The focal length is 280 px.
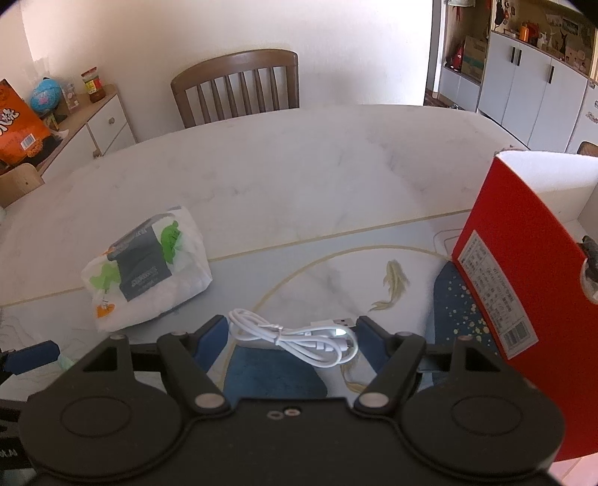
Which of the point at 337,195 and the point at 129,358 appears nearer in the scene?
the point at 129,358

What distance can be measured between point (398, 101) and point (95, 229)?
121.2 cm

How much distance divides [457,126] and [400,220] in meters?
0.293

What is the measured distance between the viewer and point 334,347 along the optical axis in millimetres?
129

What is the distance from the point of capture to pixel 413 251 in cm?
22.9

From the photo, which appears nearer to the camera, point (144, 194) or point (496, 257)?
point (496, 257)

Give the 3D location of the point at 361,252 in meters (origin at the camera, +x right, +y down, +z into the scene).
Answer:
(0.058, -0.003, 0.233)

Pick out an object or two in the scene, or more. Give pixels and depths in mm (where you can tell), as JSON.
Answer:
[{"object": "coiled white USB cable", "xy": [295, 337]}, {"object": "tissue pack", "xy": [146, 269], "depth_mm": 196}, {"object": "red open box", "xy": [523, 284], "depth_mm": 135}]

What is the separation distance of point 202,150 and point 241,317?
0.996 feet

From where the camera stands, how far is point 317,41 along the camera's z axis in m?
0.798

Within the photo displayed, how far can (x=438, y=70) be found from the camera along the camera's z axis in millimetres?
2077

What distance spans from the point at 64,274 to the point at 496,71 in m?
2.666

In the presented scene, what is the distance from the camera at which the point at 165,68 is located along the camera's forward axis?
0.768 meters

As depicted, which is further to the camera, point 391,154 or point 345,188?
point 391,154

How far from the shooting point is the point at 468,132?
37.1 cm

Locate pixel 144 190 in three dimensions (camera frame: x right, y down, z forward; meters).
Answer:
(-0.195, -0.086, 0.321)

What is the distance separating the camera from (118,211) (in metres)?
0.299

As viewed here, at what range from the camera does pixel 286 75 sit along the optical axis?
84.0 centimetres
